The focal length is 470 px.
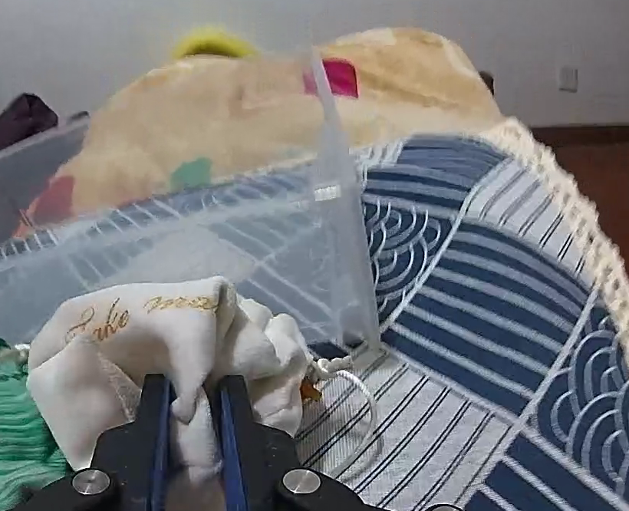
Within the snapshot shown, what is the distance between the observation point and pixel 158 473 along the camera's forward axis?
0.251ft

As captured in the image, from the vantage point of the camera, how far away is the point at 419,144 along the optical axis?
0.290m

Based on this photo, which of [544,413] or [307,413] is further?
[307,413]

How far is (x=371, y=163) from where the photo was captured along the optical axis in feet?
0.916

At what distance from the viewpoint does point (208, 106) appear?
27.9 centimetres

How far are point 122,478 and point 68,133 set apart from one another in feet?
0.890

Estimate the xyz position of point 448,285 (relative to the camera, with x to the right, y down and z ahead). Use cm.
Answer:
(5.8, 1.2, 19.7)

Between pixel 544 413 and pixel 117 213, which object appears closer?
pixel 544 413

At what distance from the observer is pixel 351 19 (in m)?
1.361

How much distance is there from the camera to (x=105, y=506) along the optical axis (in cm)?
6.5

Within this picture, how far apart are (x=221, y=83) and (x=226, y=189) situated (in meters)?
0.069

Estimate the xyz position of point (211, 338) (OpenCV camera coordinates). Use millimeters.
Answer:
(-24, 20, 110)

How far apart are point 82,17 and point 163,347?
5.172 feet

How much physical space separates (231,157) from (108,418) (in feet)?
0.741

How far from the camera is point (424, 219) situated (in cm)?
22.8

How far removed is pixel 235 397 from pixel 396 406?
80mm

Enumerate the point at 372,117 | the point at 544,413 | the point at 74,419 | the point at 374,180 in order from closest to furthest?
1. the point at 74,419
2. the point at 544,413
3. the point at 374,180
4. the point at 372,117

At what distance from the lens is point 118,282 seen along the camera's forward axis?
0.537 feet

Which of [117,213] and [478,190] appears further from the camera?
[117,213]

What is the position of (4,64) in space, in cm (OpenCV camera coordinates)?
(-105.0, -71.3, 132.3)

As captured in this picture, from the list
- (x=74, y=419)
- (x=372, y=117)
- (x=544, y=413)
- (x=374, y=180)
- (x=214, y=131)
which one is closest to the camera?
(x=74, y=419)

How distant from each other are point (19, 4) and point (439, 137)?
1578 millimetres

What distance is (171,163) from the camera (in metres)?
0.300
